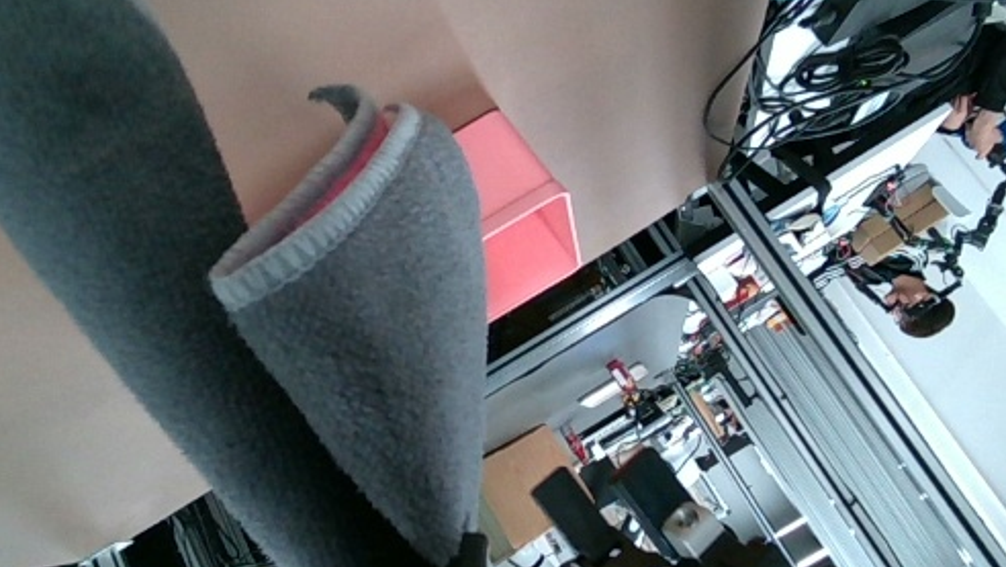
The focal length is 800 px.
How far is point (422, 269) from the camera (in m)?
0.137
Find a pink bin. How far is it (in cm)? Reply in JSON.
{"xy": [530, 240], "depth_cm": 83.5}
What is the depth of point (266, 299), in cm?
12.1
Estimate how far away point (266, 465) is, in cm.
13.9
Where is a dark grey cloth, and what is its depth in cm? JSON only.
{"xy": [48, 86], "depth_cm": 12.3}
